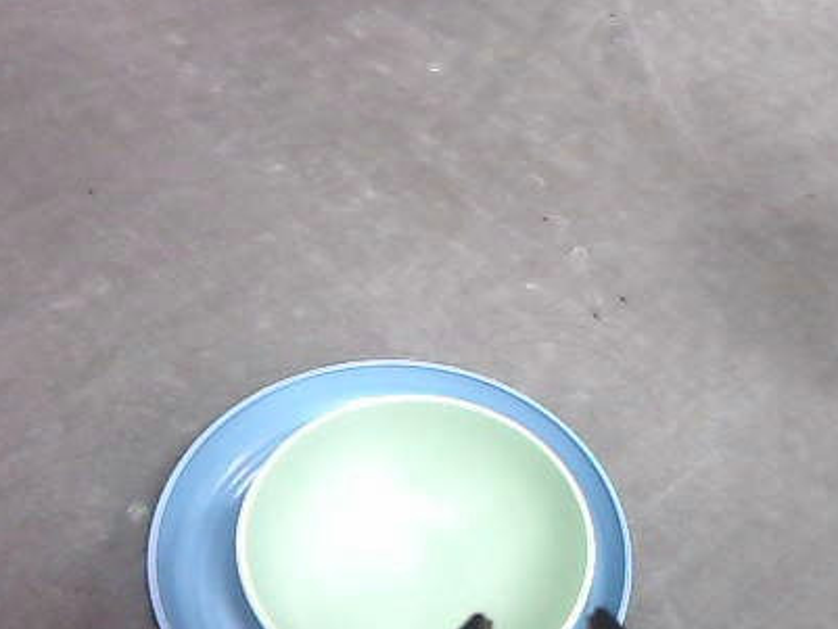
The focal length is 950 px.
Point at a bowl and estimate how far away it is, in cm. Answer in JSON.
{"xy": [412, 540], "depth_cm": 42.0}
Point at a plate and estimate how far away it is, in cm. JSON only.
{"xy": [195, 540], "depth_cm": 40.1}
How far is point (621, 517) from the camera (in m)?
0.432
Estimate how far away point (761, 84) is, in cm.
76.2
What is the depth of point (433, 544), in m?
0.420
